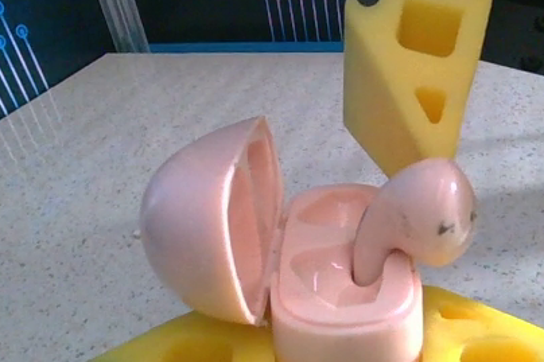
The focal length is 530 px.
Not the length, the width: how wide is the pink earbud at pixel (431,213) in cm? 1.7 centimeters.
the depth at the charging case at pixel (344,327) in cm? 6.0 centimeters.
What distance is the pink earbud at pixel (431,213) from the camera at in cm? 6.9 centimeters.
